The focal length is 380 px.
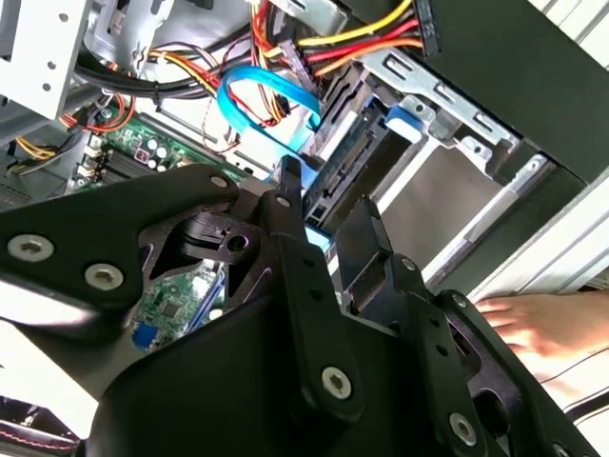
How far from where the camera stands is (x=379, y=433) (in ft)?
0.223

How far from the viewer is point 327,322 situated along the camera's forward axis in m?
0.077

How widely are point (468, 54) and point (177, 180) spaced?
11.5 centimetres

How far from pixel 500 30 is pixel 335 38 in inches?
2.39

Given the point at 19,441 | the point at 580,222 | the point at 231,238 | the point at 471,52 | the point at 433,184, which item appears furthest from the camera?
the point at 580,222

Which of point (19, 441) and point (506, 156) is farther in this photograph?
point (19, 441)

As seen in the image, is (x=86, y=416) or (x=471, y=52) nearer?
(x=86, y=416)

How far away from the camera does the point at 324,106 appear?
0.816ft

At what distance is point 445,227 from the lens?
219mm

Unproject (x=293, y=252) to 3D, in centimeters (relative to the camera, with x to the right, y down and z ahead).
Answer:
(-0.2, 0.6, 9.2)

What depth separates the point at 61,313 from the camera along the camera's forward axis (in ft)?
0.199

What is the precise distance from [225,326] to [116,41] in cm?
24.0

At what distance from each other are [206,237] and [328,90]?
0.192m

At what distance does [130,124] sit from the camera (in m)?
0.310

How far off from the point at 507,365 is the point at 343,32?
11.8cm

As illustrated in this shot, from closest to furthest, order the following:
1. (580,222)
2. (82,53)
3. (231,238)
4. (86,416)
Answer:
(86,416) < (231,238) < (82,53) < (580,222)

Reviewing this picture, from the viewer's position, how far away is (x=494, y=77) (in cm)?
14.4

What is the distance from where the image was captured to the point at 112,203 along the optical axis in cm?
8.2

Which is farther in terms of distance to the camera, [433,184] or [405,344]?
[433,184]

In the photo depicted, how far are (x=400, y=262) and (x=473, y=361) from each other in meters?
0.036

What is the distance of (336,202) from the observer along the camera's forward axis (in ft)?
0.641

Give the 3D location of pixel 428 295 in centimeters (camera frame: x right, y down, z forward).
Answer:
(4.1, 2.3, 12.3)

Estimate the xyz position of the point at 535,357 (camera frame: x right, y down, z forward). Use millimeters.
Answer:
(242, 137, 389)
